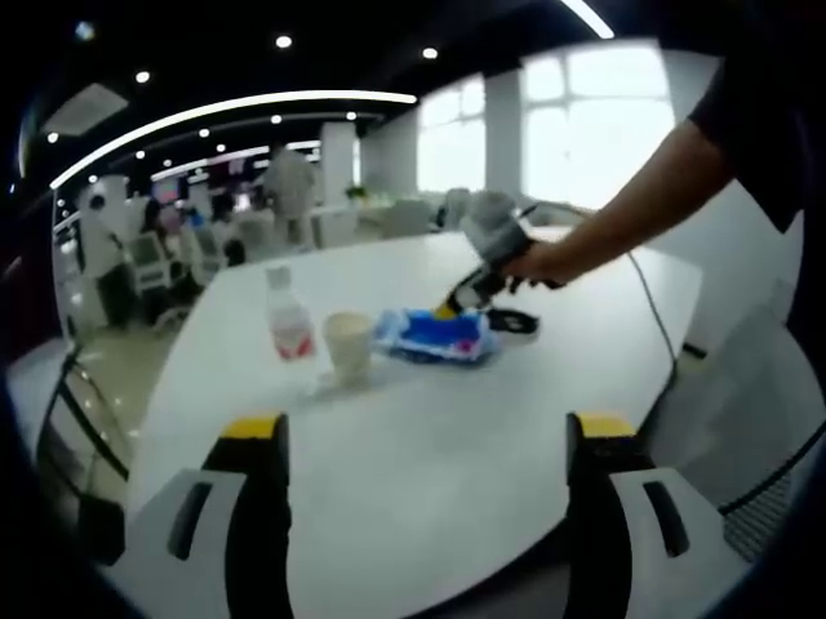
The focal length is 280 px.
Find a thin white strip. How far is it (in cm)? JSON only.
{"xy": [302, 96], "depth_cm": 305.2}
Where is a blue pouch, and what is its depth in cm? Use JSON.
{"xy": [408, 334], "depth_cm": 45.0}
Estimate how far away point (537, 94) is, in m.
2.203
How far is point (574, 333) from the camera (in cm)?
47.0
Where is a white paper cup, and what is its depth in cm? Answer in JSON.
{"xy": [349, 329], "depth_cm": 33.8}
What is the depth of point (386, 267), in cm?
85.5
